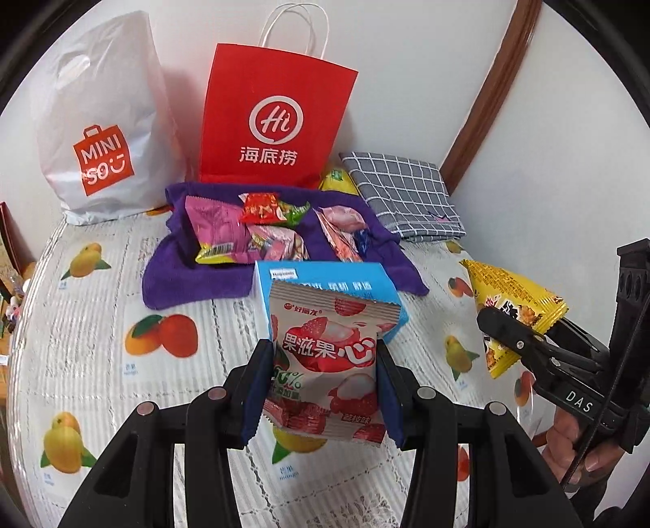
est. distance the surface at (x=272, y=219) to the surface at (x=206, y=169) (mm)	186
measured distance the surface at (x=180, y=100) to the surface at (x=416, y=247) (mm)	550
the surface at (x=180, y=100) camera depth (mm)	308
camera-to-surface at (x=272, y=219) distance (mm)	281
